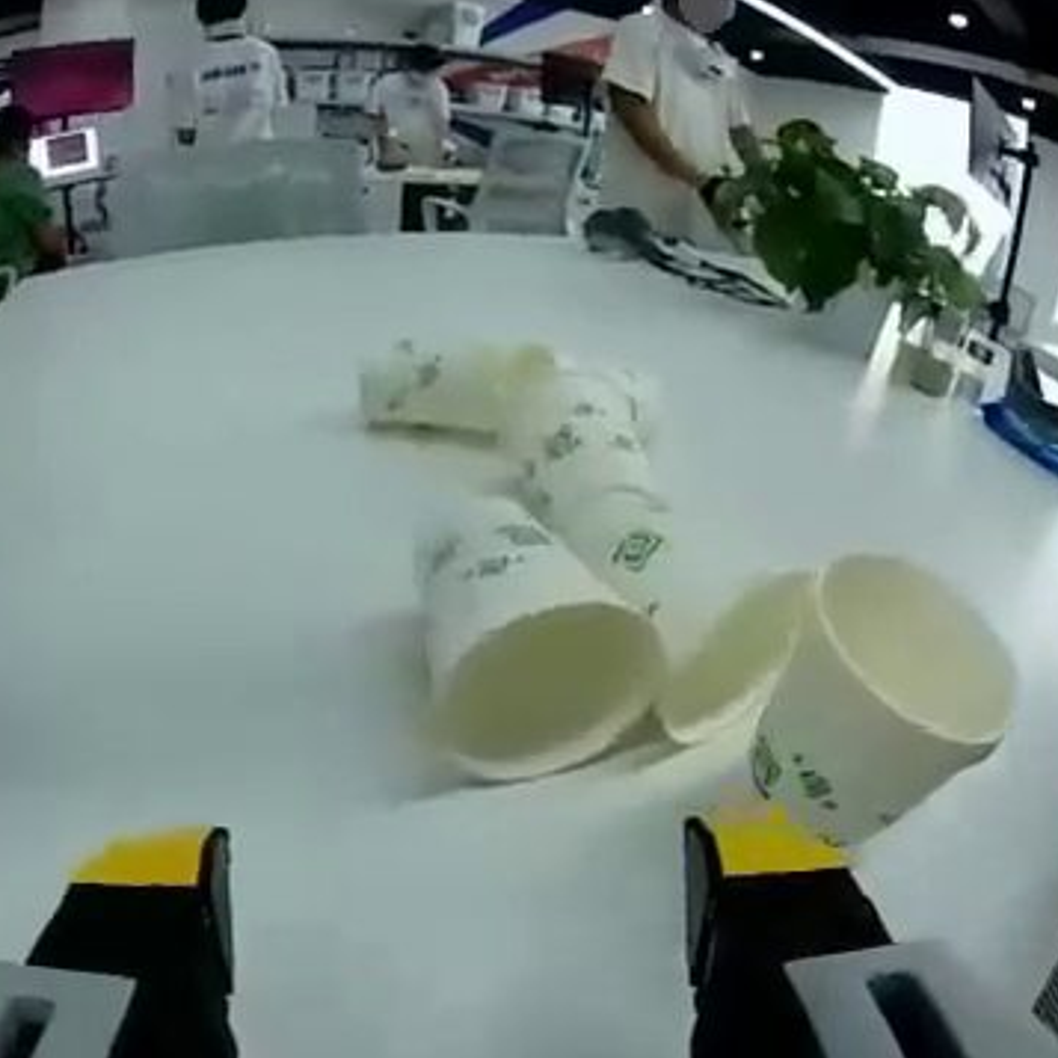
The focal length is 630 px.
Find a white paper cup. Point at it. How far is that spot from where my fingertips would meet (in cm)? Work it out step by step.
Where the fingertips would meet: pixel (439, 782), depth ≈ 12.4 cm
White paper cup: pixel (431, 389), depth ≈ 36.0 cm
Ahead = object depth - fingertip depth = 36.0 - 12.4 = 23.6 cm
Right of the fingertips ≈ -0.9 cm
Down from the fingertips ≈ -13.8 cm
Straight-line distance = √(ahead² + right² + down²) = √(23.6² + (-0.9)² + (-13.8)²) = 27.4 cm
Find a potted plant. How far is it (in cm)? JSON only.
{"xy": [834, 226], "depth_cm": 60.4}
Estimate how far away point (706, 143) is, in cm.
132.9
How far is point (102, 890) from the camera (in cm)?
7.7
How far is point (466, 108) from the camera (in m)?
4.60
